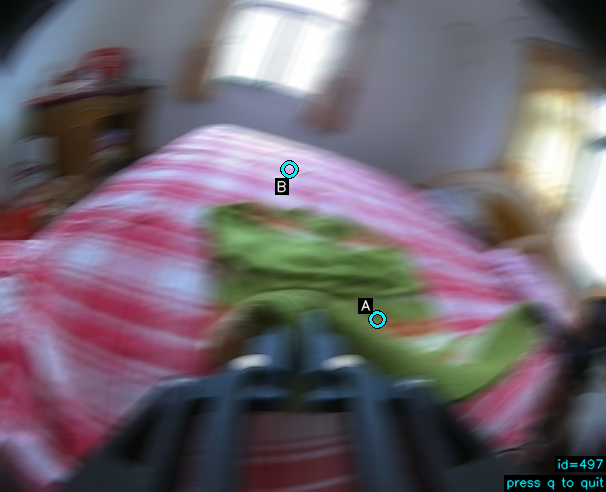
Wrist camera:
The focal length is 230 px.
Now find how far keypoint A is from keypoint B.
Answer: 66 centimeters.
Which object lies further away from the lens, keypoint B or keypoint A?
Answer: Keypoint B.
